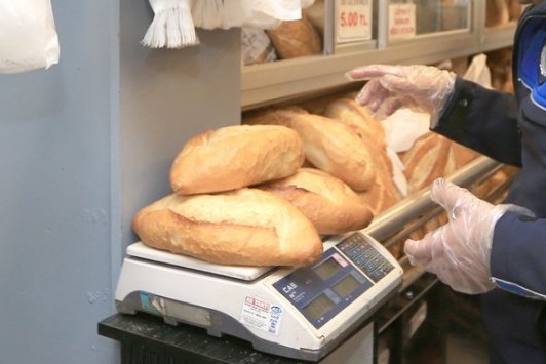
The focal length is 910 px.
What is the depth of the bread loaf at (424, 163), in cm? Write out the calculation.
Opposite edges: (427, 133), (426, 187)
True size: about 14.8 cm
Apparent size = sqrt((427 - 426)^2 + (187 - 133)^2) = 54 px
Depth = focal length * true size / apparent size = 910 * 14.8 / 54 = 249.4 cm
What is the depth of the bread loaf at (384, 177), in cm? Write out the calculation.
Opposite edges: (370, 147), (389, 208)
True size: about 15.0 cm
Apparent size = sqrt((389 - 370)^2 + (208 - 147)^2) = 64 px
Depth = focal length * true size / apparent size = 910 * 15.0 / 64 = 213.3 cm
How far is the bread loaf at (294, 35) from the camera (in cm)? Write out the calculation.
Opposite edges: (272, 47), (321, 32)
True size: about 12.4 cm
Apparent size = sqrt((321 - 272)^2 + (47 - 32)^2) = 51 px
Depth = focal length * true size / apparent size = 910 * 12.4 / 51 = 221.3 cm
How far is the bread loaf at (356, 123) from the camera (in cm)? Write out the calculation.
Opposite edges: (325, 108), (387, 145)
True size: about 18.9 cm
Apparent size = sqrt((387 - 325)^2 + (145 - 108)^2) = 72 px
Depth = focal length * true size / apparent size = 910 * 18.9 / 72 = 238.9 cm
